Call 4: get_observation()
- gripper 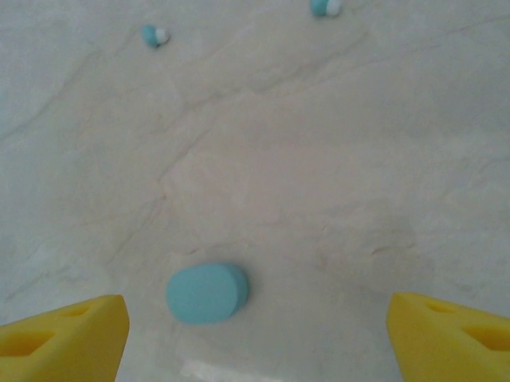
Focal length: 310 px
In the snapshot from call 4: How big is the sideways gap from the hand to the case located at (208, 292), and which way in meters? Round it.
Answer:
left by 0.03
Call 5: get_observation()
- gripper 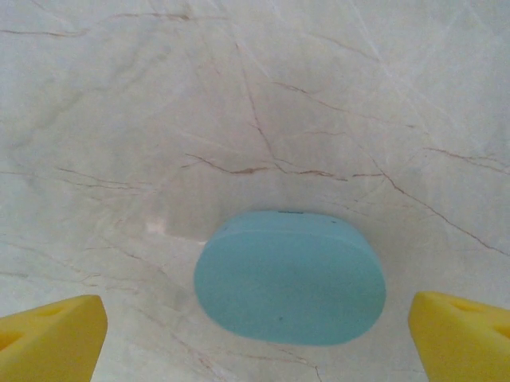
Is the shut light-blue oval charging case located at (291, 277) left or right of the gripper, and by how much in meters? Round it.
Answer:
right by 0.01
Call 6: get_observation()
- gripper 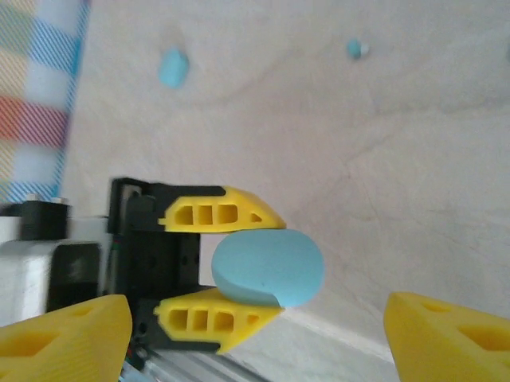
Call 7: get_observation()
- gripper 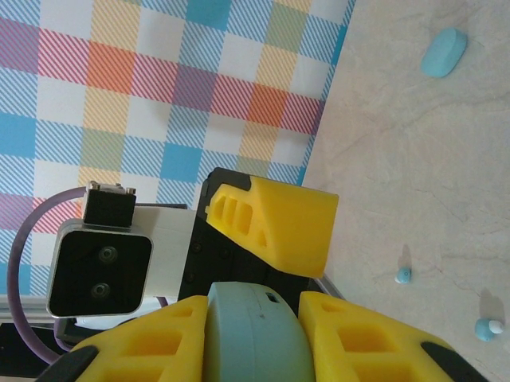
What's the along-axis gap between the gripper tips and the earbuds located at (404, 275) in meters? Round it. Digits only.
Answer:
0.26
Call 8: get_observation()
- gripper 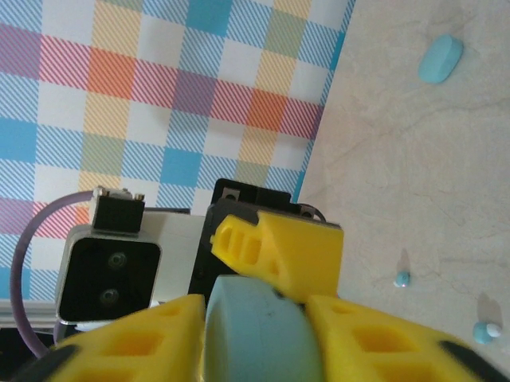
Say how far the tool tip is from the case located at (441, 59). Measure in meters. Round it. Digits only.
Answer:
0.44
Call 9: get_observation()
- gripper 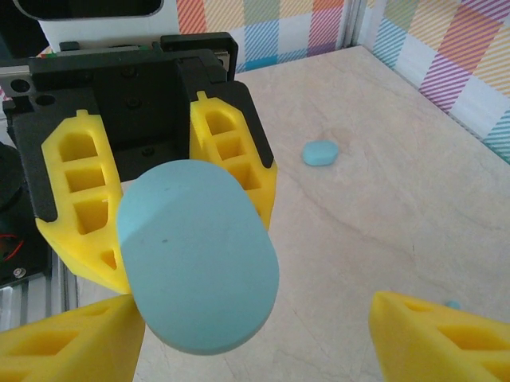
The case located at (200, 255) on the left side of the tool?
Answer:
Yes.
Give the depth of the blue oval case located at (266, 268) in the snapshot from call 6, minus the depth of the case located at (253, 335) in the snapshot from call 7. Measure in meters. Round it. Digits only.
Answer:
0.08
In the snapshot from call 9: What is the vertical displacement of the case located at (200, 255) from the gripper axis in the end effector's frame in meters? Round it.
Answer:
up by 0.02
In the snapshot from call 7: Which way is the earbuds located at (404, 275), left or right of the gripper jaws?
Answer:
right
